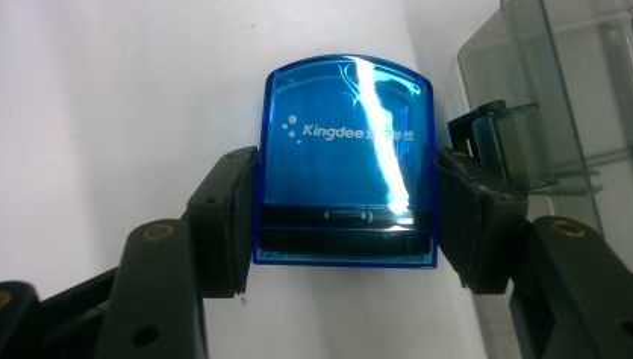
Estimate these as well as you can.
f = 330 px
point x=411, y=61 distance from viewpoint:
11.4 centimeters.
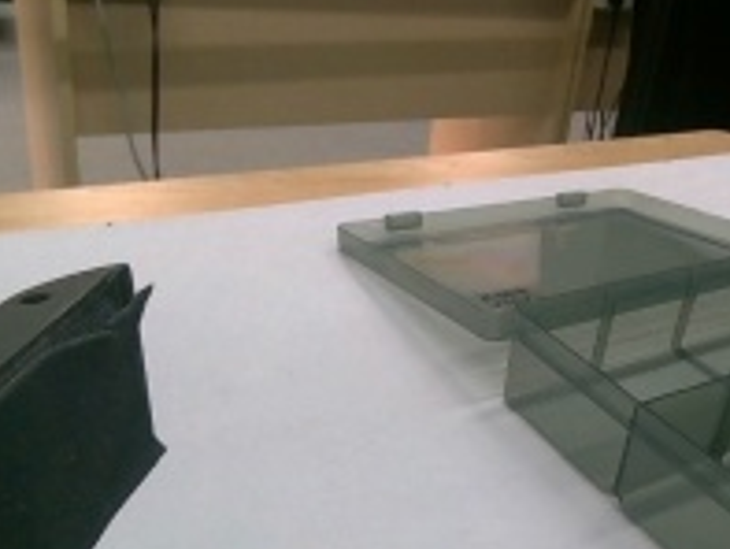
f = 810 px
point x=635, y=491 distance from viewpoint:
24.9 centimeters.
